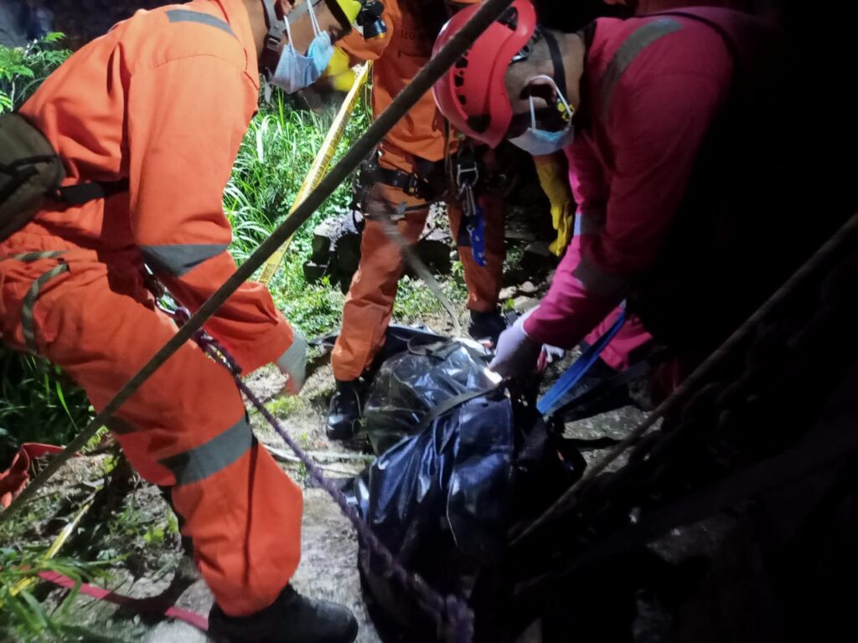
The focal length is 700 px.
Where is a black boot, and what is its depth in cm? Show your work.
Location: (344, 411)
Opposite edges: (338, 439), (352, 380)
Size in the image = sqrt((352 - 338)^2 + (439 - 380)^2) = 61 px
True size: about 18.9 cm
Distance = focal length * true size / size in the image = 700 * 18.9 / 61 = 216.9 cm
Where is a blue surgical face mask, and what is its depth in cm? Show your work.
Location: (545, 136)
Opposite edges: (533, 154), (565, 96)
Size in the image = sqrt((565 - 533)^2 + (154 - 96)^2) = 66 px
True size: about 13.7 cm
Distance = focal length * true size / size in the image = 700 * 13.7 / 66 = 145.3 cm
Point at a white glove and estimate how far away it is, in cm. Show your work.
Location: (294, 363)
Opposite edges: (292, 394), (297, 331)
Size in the image = sqrt((297 - 292)^2 + (394 - 331)^2) = 63 px
True size: about 13.5 cm
Distance = focal length * true size / size in the image = 700 * 13.5 / 63 = 150.0 cm
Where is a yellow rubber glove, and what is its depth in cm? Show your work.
Location: (558, 198)
Opposite edges: (550, 154), (565, 249)
Size in the image = sqrt((565 - 550)^2 + (249 - 154)^2) = 96 px
True size: about 30.5 cm
Distance = focal length * true size / size in the image = 700 * 30.5 / 96 = 222.4 cm
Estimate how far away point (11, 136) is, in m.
1.20
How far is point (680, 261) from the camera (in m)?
1.34
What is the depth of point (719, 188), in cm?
128.3
